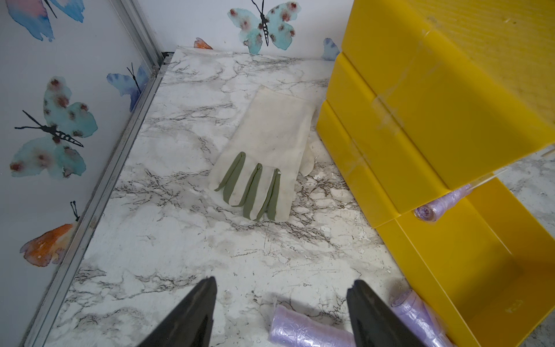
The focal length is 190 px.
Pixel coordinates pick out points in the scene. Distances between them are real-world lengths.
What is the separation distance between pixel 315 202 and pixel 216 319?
0.688 ft

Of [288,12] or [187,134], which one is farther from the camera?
[288,12]

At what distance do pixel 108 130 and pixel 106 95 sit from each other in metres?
0.062

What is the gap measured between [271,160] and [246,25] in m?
0.310

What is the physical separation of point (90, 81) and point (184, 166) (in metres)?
0.227

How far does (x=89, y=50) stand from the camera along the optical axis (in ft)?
1.136

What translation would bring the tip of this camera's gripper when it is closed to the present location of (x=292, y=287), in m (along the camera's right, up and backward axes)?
(0.017, -0.095, -0.179)

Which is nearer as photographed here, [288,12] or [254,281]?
[254,281]

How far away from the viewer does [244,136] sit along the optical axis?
0.369m

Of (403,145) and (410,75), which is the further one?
(403,145)

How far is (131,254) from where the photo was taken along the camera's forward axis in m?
0.282

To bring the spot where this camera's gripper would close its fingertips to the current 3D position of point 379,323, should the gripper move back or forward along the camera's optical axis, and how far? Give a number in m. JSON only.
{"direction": "back", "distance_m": 0.032}

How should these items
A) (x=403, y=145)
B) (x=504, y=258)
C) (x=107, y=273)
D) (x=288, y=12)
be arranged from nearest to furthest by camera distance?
(x=403, y=145), (x=107, y=273), (x=504, y=258), (x=288, y=12)

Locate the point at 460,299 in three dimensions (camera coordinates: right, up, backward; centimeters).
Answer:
(25.3, -16.1, -27.2)

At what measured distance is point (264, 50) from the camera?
1.568 feet

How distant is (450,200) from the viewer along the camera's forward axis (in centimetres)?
29.5

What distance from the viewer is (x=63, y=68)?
0.311 m

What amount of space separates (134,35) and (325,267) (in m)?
0.581

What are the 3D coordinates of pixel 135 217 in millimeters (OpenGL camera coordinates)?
(-227, -59, -304)

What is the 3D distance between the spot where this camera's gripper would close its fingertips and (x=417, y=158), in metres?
0.181

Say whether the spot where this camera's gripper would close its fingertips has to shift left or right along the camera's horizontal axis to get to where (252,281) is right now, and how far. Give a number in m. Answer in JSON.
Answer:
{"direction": "left", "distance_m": 0.040}

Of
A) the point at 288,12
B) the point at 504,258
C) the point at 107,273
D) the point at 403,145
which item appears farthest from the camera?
the point at 288,12

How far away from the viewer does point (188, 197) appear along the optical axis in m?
0.320

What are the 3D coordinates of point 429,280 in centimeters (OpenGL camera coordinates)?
(18.6, -12.0, -24.2)

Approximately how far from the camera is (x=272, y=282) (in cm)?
27.6

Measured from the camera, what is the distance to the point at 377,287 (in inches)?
10.99

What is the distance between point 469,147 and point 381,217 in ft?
0.474
